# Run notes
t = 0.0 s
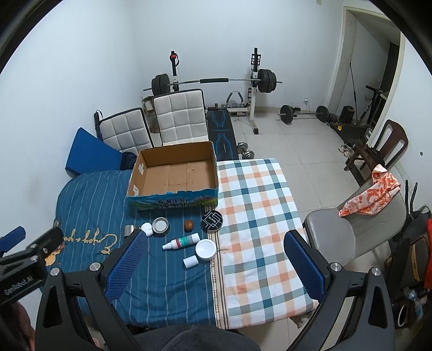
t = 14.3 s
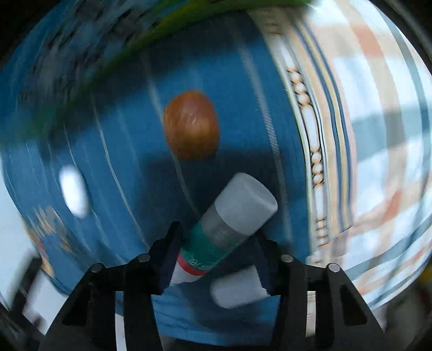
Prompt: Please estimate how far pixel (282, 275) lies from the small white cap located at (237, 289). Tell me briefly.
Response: They're about 7.4 cm apart.

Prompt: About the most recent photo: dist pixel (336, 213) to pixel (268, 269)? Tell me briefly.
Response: Around 7.3 cm, point to point.

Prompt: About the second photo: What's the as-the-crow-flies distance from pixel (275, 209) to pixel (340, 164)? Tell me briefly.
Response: I'd say 5.6 cm.

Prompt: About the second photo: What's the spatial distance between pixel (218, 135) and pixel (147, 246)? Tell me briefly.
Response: It comes to 13.1 cm.

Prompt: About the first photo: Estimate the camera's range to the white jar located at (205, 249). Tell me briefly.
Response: About 49.0 cm from the camera.

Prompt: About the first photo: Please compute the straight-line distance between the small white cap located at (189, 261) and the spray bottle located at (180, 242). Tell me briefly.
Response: Around 7.0 cm, point to point.

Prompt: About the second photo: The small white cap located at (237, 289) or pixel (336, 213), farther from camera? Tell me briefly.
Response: I think the small white cap located at (237, 289).

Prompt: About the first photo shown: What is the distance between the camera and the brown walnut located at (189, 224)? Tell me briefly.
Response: That's 55.4 cm.

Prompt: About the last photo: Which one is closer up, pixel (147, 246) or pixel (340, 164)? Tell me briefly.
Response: Pretty sure it's pixel (340, 164).

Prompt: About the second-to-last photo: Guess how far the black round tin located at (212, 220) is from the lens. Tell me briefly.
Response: Roughly 55.8 cm.

